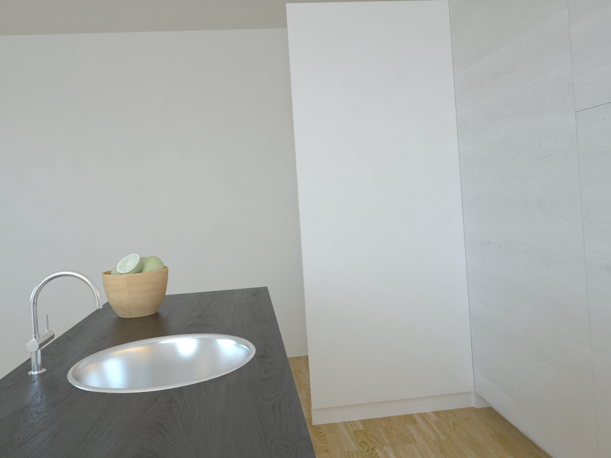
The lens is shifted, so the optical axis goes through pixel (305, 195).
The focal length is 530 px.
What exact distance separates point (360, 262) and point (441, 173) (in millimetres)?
705

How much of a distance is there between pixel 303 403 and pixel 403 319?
87cm

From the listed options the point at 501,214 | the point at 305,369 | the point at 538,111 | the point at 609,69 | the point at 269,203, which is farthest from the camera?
the point at 269,203

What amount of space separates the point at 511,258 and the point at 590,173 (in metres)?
0.74

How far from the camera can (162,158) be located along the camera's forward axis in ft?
13.9

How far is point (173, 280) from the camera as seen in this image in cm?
422

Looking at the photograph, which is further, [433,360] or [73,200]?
[73,200]

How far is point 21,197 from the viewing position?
410cm

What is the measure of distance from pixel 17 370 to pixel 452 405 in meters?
2.59

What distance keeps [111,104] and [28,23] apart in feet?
2.61

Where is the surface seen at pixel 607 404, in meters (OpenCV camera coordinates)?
(1.10, 0.77, 1.93)

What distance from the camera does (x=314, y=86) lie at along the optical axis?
300 centimetres

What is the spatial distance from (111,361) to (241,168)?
3093mm

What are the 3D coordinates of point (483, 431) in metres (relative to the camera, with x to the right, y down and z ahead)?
(0.94, 1.24, 2.79)

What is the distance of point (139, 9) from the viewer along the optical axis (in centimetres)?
375

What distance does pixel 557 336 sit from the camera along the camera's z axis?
2221mm

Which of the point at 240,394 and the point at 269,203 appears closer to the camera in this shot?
the point at 240,394

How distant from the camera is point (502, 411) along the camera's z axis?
276 centimetres

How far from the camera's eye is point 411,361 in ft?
10.0

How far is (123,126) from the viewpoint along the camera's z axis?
4.19 meters

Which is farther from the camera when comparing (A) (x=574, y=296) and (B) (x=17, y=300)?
(B) (x=17, y=300)

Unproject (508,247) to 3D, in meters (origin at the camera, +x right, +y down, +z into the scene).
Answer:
(0.99, 0.25, 2.58)

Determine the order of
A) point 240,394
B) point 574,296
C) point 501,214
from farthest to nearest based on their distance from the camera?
1. point 501,214
2. point 574,296
3. point 240,394
